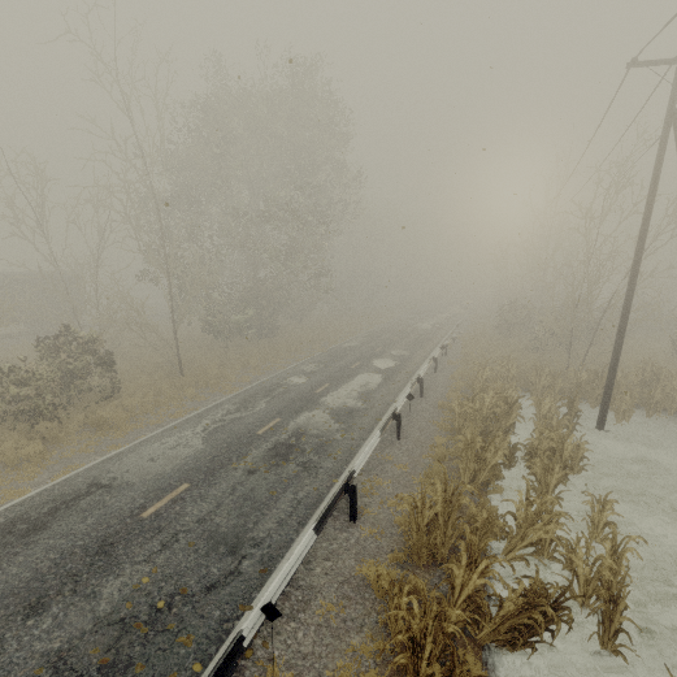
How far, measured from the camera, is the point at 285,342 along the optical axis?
31.0 metres

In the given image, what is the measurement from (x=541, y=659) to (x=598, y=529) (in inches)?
142

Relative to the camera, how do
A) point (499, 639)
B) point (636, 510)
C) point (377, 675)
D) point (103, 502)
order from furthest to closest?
point (636, 510), point (103, 502), point (499, 639), point (377, 675)

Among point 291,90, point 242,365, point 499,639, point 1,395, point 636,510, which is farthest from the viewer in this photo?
point 291,90

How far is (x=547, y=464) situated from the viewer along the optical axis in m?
10.5

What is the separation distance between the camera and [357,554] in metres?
8.24

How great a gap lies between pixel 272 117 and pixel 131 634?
26.8m

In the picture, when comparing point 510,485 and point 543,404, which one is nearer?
point 510,485

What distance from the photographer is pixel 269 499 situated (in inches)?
390

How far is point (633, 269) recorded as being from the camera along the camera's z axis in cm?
1430

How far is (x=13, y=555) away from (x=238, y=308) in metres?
24.6

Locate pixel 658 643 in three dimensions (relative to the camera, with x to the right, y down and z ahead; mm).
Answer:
(5496, 5257, 6682)

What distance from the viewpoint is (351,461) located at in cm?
1202

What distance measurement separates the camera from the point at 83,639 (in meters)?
6.02

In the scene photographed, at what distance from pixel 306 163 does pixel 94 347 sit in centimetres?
1709

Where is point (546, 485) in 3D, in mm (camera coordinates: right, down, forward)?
(5305, 3768, 10259)

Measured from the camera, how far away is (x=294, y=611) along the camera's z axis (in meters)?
6.79

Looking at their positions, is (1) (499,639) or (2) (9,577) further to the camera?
(2) (9,577)

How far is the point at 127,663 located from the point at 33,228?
76.0ft

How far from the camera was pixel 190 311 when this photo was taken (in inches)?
1205

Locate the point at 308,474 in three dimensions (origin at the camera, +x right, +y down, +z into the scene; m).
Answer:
(-0.81, 3.77, 11.15)

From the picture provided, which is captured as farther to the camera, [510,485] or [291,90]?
[291,90]

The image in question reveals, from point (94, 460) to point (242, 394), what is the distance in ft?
23.1
